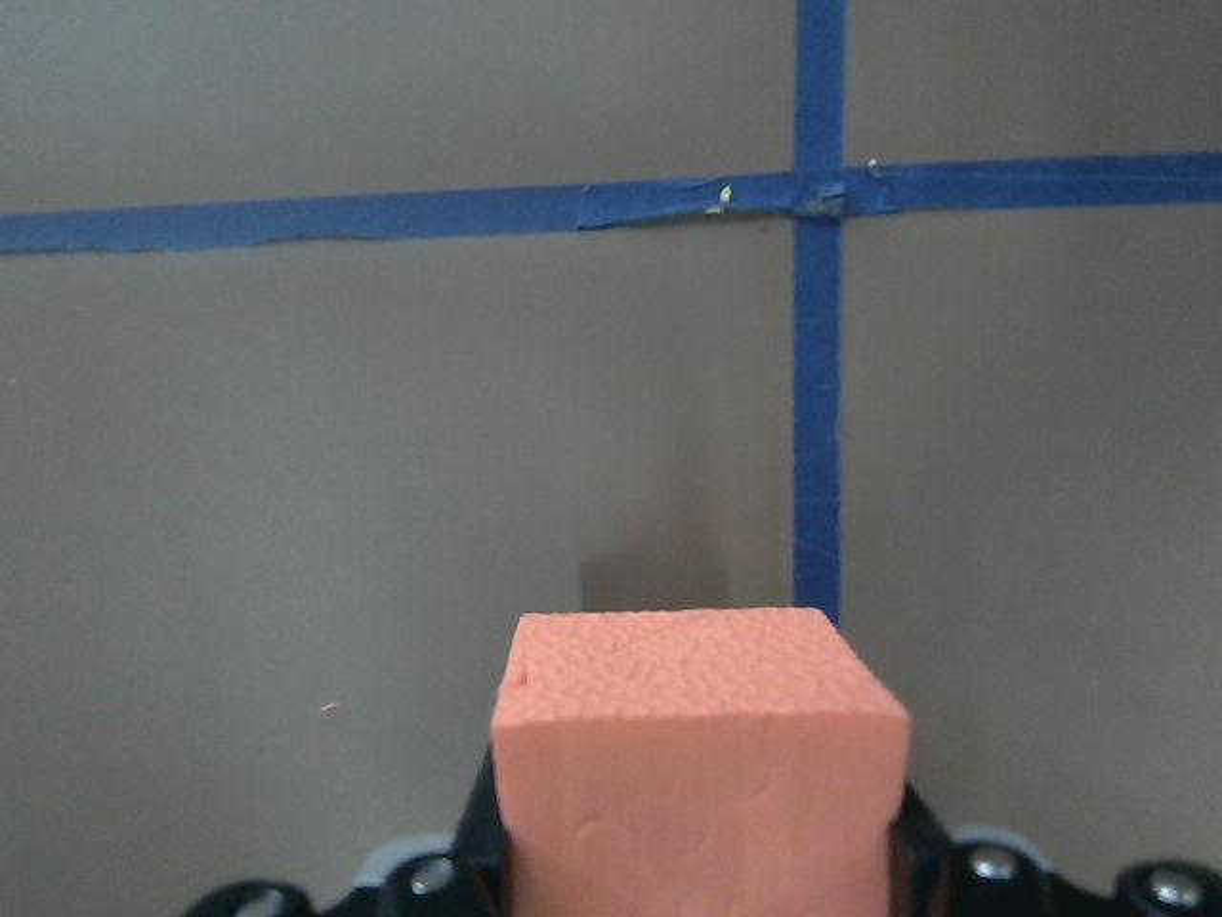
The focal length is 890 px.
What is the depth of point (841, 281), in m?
0.18
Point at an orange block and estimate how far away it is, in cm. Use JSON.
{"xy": [697, 763], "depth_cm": 11.7}
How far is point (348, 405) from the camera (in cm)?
19.6
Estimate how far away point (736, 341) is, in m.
0.19
